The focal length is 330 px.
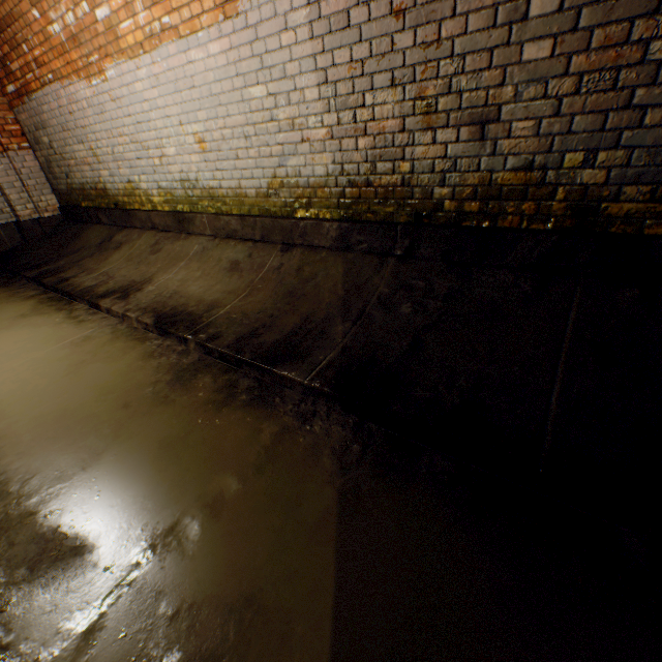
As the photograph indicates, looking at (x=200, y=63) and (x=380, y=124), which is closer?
(x=380, y=124)

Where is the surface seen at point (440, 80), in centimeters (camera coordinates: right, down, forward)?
(70, -161, 212)

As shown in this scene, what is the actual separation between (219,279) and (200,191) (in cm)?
134

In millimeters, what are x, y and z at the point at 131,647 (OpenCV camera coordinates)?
(-679, 1078, 1129)

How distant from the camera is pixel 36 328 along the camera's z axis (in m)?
3.42

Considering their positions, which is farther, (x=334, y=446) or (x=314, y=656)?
(x=334, y=446)

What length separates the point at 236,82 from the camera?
296 centimetres

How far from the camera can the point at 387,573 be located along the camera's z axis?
1234mm

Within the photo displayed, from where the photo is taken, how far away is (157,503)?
5.18 ft

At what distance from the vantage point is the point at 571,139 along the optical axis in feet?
6.28

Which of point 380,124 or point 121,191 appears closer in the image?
point 380,124

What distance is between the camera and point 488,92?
6.63ft

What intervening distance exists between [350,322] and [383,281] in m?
0.45

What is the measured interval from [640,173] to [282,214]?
274 cm

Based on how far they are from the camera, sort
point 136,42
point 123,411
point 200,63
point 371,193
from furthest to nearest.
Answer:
1. point 136,42
2. point 200,63
3. point 371,193
4. point 123,411

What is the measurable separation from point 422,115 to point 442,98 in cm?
15

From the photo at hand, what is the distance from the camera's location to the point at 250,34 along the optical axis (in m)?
2.67

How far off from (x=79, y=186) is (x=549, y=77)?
22.4 feet

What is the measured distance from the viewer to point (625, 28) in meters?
1.61

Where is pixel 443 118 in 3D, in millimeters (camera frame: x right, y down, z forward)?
(752, -1424, 2217)

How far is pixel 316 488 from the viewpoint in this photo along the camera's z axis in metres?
1.56

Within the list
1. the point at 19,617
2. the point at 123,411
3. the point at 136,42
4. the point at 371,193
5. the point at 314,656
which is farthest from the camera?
the point at 136,42

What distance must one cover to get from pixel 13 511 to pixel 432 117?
3299 millimetres
